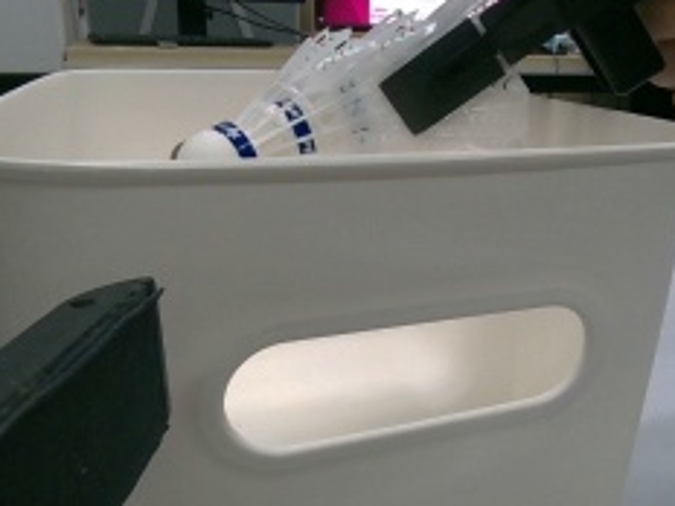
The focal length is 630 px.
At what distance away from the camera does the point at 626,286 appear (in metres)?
0.149

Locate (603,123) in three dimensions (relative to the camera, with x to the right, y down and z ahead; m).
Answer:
(0.087, -0.042, 0.199)

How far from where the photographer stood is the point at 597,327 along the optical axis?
14.9cm

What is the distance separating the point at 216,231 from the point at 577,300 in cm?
8.4

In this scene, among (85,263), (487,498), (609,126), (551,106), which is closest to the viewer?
(85,263)

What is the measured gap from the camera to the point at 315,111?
0.747 ft

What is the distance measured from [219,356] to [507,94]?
0.159 meters

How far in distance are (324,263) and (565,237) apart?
5.5 cm

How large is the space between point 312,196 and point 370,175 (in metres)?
0.012

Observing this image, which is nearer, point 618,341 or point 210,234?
point 210,234

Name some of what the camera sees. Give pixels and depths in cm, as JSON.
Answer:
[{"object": "shuttlecock", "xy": [333, 100], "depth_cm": 22.8}]

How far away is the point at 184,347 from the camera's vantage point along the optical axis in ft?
0.401

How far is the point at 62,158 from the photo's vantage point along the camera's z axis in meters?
0.289

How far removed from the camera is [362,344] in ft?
1.171

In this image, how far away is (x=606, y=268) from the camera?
144 mm

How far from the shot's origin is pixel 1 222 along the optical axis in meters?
0.113

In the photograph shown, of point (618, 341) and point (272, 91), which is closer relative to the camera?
point (618, 341)

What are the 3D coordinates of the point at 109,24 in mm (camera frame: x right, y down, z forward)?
(-715, -721, 2072)
